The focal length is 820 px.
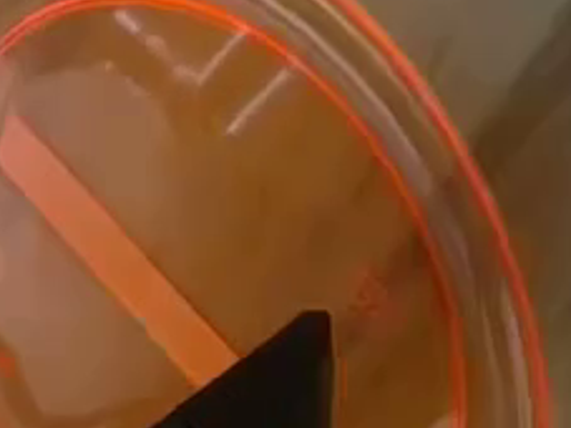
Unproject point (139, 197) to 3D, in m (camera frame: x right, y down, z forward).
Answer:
(-0.026, -0.003, 0.152)

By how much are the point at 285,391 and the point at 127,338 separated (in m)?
0.090

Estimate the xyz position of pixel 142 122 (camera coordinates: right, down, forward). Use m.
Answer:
(-0.025, -0.016, 0.148)

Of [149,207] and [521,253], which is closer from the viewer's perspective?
[521,253]

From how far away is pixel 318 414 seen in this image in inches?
3.68

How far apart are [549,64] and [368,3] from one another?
0.094ft

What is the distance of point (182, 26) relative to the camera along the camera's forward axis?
0.139m

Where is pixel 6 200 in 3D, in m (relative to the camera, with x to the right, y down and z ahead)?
(-0.055, -0.003, 0.172)

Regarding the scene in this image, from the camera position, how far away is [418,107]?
0.121m

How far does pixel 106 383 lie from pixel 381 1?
0.315 feet

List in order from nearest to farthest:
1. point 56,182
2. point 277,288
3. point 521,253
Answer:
point 521,253, point 277,288, point 56,182

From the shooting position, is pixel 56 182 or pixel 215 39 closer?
pixel 215 39

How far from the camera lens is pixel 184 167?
14.5 centimetres

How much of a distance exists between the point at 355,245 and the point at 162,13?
0.051 meters

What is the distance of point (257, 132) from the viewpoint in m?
0.135

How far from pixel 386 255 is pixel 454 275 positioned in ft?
0.037

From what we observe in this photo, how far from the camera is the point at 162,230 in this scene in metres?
0.151

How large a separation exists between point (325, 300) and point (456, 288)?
23 millimetres

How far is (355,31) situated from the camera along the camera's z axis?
0.404ft

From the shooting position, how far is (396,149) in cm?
12.4

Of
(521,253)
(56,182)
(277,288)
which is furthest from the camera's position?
(56,182)

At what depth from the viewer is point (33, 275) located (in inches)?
6.83

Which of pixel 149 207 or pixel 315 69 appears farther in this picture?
pixel 149 207
